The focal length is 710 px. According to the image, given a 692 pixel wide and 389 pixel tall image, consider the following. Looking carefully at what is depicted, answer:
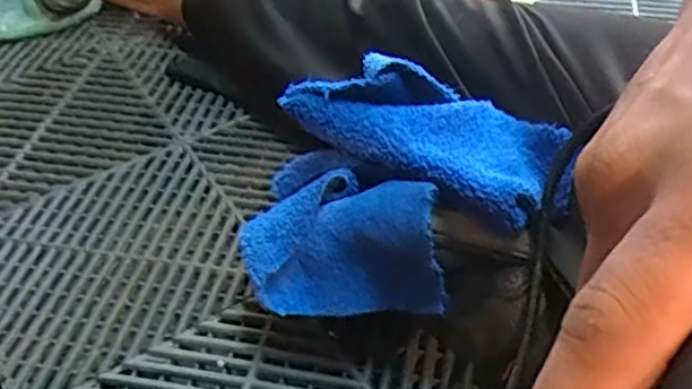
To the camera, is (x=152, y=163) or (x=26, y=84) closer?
(x=152, y=163)

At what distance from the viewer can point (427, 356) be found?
1.592 ft

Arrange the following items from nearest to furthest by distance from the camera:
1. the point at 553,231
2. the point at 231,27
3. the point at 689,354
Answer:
the point at 689,354 < the point at 553,231 < the point at 231,27

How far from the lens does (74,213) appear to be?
1.956 ft

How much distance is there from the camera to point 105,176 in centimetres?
62.5

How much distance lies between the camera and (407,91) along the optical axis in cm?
45.9

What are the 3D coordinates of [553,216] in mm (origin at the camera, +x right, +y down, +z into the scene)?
(126, 13, 431)

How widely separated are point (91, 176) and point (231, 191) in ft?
0.42

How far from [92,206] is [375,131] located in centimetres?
28.5

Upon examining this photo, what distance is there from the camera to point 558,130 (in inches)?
17.14

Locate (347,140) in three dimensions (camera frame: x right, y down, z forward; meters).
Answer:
(0.001, -0.035, 0.458)

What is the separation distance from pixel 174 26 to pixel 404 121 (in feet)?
1.37

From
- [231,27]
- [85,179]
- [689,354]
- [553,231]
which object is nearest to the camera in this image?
[689,354]

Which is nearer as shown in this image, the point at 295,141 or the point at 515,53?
the point at 515,53

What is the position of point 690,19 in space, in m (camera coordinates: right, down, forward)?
(0.091, -0.046, 0.187)

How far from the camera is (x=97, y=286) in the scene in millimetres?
536

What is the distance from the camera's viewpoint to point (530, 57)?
475mm

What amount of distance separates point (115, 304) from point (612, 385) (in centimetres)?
45.7

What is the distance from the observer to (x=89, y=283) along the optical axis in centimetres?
53.8

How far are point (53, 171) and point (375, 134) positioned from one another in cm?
33.2

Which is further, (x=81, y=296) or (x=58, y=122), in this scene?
(x=58, y=122)

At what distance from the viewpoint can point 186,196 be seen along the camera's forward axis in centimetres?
60.4

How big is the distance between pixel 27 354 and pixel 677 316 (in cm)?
47.2
